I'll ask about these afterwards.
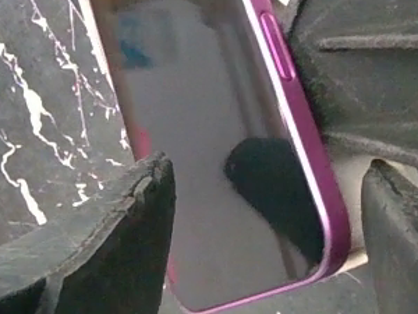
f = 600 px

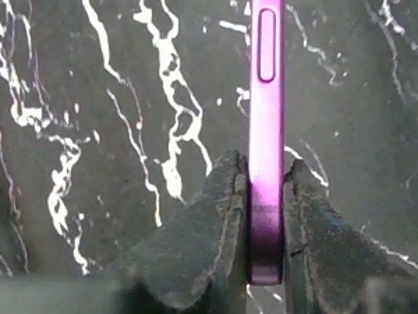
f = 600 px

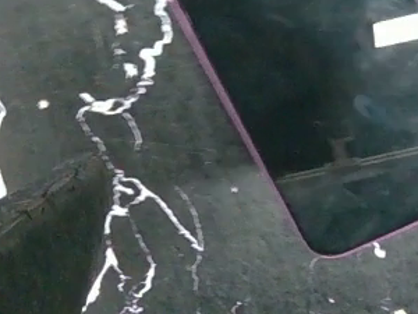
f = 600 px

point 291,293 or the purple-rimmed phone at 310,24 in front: The purple-rimmed phone at 310,24.
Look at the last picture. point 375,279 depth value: 0.222 m.
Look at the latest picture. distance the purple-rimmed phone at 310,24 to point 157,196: 0.080 m.
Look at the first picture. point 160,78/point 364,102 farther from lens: Point 160,78.
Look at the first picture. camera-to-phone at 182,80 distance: 0.161 m.
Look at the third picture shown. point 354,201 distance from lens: 0.206 m.
